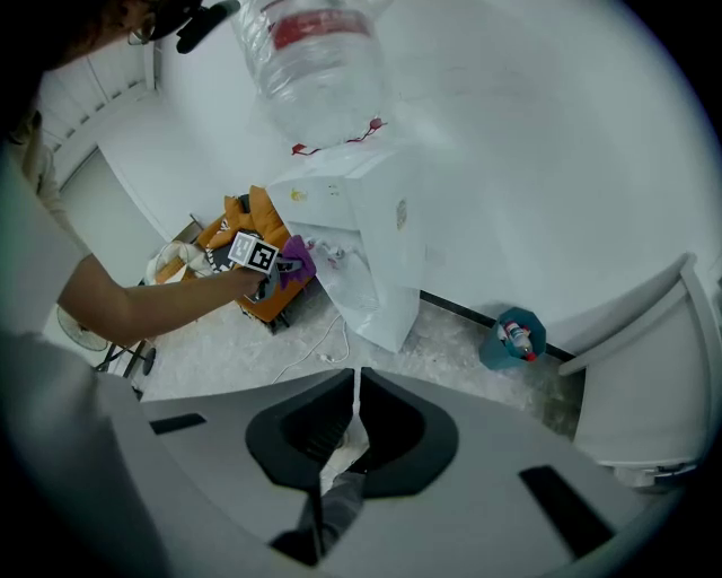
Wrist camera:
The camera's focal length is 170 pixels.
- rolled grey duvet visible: nope
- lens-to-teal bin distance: 543 mm
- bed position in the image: not visible
